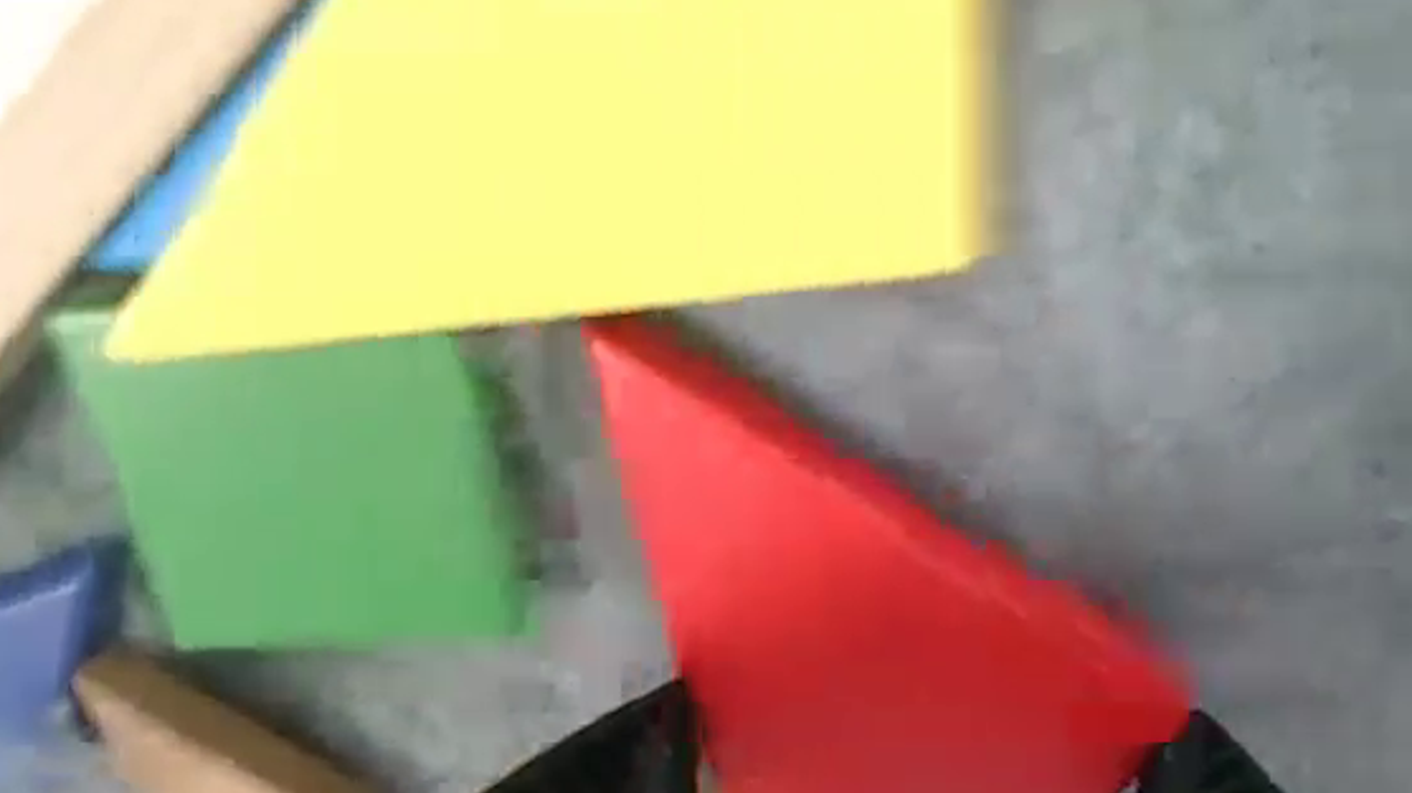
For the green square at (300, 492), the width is 3.6 cm.
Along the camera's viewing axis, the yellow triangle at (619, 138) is 8.8 cm out.
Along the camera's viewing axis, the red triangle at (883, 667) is 10.9 cm out.
